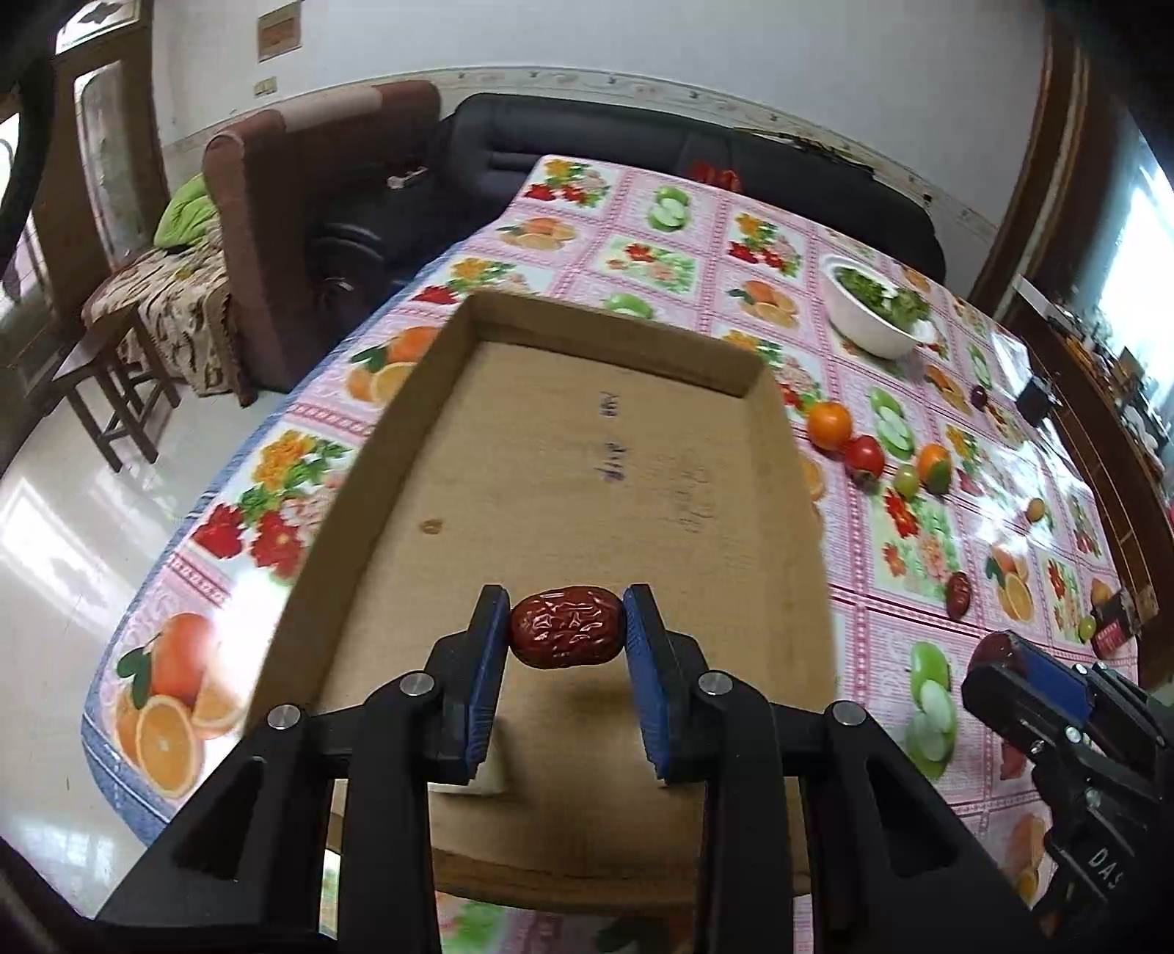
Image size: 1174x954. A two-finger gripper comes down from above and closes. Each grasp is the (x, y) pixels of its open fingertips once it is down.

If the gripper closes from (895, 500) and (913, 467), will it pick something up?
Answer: No

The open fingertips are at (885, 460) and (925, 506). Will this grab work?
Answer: Yes

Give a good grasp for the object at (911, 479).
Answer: [[889, 466], [922, 499]]

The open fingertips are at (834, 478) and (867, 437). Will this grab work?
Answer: Yes

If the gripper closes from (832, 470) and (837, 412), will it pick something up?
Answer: Yes

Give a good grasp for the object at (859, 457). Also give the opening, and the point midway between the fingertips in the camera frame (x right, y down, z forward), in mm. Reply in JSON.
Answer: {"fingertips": [[795, 409], [889, 476]], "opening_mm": 85, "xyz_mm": [195, -27, 271]}

